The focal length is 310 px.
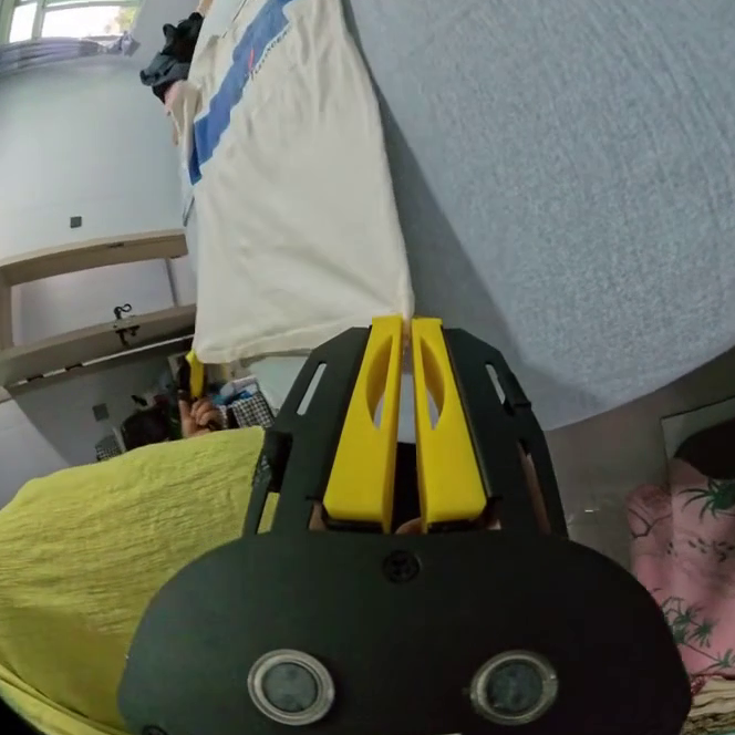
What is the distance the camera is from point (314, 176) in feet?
1.458

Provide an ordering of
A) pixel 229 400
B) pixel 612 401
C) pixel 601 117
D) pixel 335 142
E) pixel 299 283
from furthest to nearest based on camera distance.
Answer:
pixel 229 400, pixel 299 283, pixel 335 142, pixel 612 401, pixel 601 117

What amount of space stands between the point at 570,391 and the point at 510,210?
0.193m

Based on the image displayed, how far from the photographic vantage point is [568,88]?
0.545ft

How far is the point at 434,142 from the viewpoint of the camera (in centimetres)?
28.5

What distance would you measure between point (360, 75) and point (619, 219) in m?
0.395

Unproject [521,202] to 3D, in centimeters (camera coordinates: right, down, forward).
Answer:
(14.6, -15.8, 24.4)

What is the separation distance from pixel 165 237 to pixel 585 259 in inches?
179.91

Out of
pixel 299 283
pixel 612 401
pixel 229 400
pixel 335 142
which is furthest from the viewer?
pixel 229 400

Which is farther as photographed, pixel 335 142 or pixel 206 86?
pixel 206 86

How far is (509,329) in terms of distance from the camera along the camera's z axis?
0.298 meters

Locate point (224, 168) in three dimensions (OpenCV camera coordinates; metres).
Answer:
(-0.412, -0.526, 0.695)

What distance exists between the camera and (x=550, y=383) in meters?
0.282

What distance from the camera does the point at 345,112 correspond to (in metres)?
0.358

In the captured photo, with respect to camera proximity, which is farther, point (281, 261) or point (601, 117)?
point (281, 261)

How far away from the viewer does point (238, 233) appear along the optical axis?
2.281 feet

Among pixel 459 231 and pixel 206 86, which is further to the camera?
pixel 206 86

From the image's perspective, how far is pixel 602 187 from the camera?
0.185 metres

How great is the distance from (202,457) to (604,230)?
2.097 feet

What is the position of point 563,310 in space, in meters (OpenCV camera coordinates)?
(0.186, -0.052, 0.251)

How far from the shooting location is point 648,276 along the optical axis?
183 millimetres

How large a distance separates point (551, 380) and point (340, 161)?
1.354 feet

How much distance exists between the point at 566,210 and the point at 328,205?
1.145 feet
